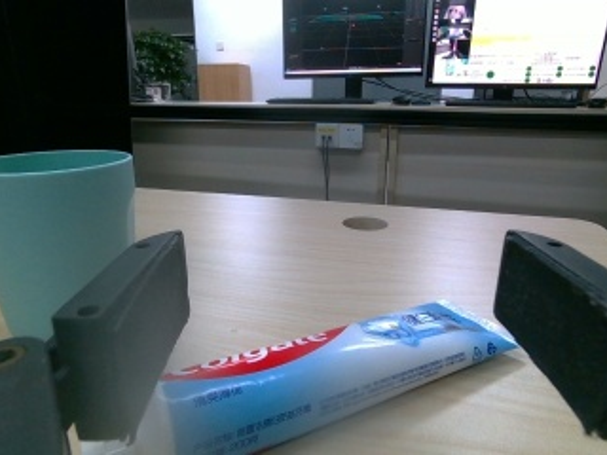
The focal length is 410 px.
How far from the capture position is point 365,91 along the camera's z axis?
186.3 centimetres

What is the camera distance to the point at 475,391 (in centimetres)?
19.7

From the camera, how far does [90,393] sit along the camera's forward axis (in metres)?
0.064

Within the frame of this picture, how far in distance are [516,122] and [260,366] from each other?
1085mm

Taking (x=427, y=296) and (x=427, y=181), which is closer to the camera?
(x=427, y=296)

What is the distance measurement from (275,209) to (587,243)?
1.078ft

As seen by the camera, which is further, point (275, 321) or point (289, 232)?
point (289, 232)

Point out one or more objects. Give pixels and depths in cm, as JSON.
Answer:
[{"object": "tube", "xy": [323, 374], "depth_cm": 16.8}, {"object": "cup", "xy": [48, 247], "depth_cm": 20.3}]

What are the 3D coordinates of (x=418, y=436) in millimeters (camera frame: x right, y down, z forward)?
(48, 87, 171)

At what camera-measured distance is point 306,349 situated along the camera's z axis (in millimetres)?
177

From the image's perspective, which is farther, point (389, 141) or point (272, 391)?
point (389, 141)

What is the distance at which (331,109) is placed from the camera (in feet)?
4.002

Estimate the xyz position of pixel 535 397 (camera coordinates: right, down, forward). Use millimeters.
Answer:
(109, 80, 191)

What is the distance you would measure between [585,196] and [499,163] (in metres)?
0.295

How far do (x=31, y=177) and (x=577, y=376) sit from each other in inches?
8.52

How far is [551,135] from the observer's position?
4.284 ft

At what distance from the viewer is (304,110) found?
49.44 inches

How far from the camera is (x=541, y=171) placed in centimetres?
135.5
